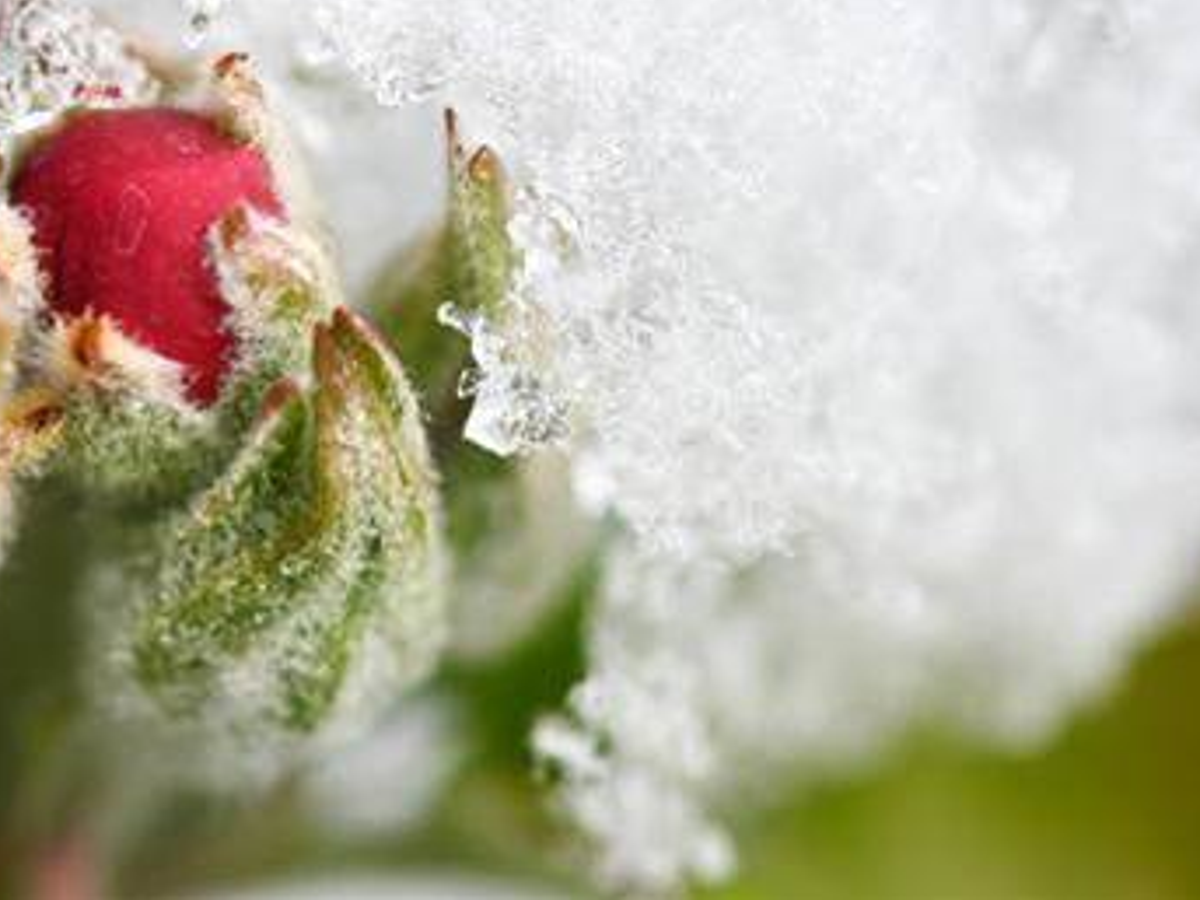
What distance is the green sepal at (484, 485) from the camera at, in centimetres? The camera is 10 centimetres from the green sepal at (484, 485).
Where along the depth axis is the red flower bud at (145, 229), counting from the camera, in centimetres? I'd say 10 centimetres.
